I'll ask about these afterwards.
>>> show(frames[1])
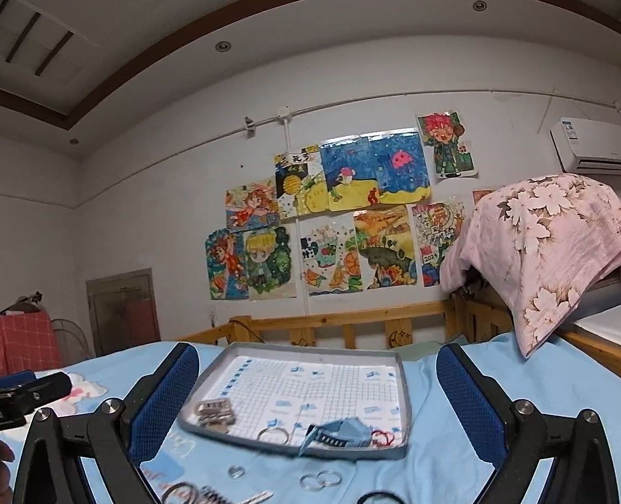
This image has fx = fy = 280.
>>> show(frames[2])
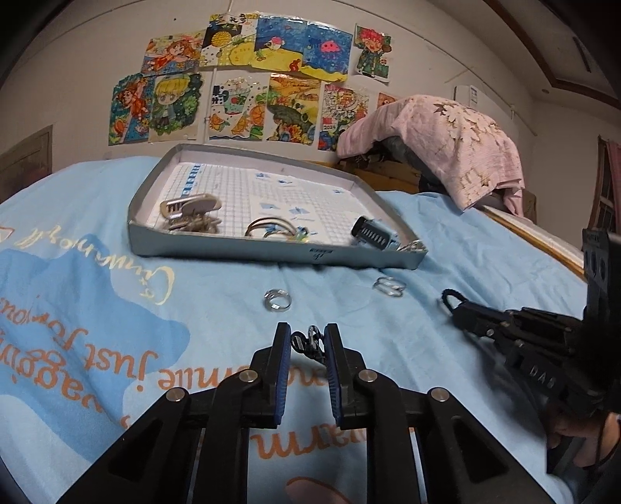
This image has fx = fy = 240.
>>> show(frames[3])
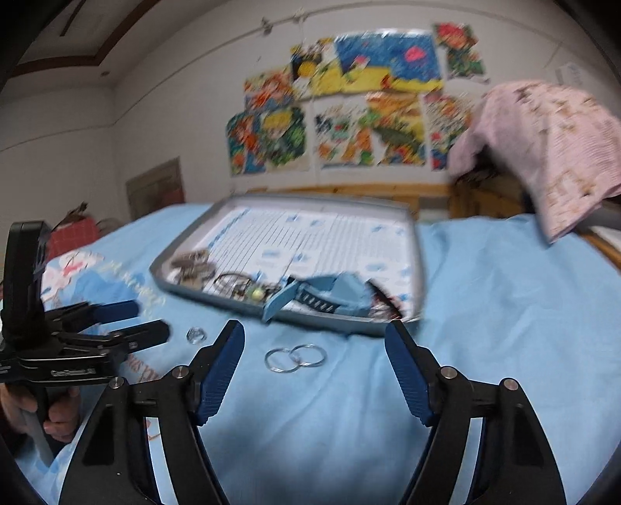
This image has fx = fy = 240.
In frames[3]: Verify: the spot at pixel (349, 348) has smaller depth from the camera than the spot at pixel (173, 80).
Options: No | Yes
Yes
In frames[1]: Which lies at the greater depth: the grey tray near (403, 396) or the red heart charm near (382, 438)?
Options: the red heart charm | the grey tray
the grey tray
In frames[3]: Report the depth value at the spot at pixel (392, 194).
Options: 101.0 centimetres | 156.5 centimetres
101.0 centimetres
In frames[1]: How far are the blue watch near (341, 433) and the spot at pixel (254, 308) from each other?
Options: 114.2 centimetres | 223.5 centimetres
114.2 centimetres
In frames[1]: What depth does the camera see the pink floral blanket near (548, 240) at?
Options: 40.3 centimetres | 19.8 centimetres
40.3 centimetres
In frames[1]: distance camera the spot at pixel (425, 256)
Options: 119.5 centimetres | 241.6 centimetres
119.5 centimetres
